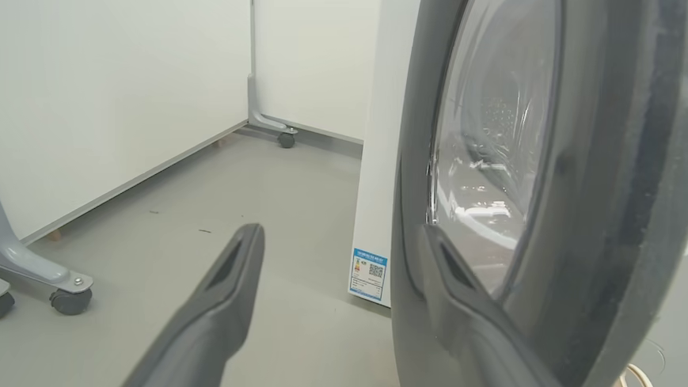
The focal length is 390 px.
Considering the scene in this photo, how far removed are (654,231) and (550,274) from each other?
1.14 inches

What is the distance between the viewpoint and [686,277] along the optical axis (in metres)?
0.490

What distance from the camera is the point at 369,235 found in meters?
0.670

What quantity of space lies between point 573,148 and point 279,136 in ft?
4.486

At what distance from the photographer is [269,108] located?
137.0cm

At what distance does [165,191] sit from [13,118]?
432 mm

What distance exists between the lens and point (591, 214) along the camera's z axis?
0.341ft

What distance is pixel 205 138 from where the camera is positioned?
118.4 centimetres

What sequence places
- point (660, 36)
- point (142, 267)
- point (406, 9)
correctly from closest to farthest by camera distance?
point (660, 36), point (406, 9), point (142, 267)

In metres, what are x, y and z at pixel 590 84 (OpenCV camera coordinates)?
(0.067, -0.030, 0.103)

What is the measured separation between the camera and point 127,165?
94.3 centimetres

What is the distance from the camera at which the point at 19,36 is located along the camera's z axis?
0.653 meters

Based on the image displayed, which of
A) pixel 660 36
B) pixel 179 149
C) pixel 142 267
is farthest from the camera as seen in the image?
pixel 179 149

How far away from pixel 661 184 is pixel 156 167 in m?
1.102

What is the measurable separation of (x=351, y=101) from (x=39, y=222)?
0.858 m

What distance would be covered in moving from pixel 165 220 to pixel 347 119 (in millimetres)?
628

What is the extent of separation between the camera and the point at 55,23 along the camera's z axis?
708 mm

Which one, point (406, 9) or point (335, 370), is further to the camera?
point (335, 370)

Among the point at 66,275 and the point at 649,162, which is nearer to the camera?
the point at 649,162

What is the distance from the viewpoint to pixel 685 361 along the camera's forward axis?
1.781 feet

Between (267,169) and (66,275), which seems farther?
(267,169)

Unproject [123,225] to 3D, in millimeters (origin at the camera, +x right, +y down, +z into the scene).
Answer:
(-525, 79, 922)

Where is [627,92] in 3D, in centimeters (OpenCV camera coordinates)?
(7.2, -2.6, 9.5)
